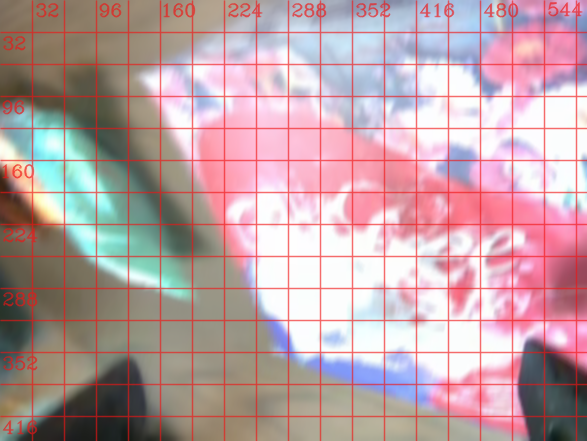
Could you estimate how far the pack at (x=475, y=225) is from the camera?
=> Roughly 10 cm
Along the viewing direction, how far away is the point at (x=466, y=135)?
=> Roughly 9 cm
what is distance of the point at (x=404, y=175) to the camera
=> Roughly 10 cm
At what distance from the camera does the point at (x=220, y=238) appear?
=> Roughly 27 cm
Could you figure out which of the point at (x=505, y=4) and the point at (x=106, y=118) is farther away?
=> The point at (x=106, y=118)
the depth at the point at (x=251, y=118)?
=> Roughly 12 cm
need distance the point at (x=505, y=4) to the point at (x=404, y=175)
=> Roughly 4 cm
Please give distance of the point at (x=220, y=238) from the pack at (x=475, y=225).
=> Roughly 19 cm
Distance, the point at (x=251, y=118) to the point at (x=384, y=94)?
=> Roughly 4 cm
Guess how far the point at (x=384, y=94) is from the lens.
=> Roughly 9 cm
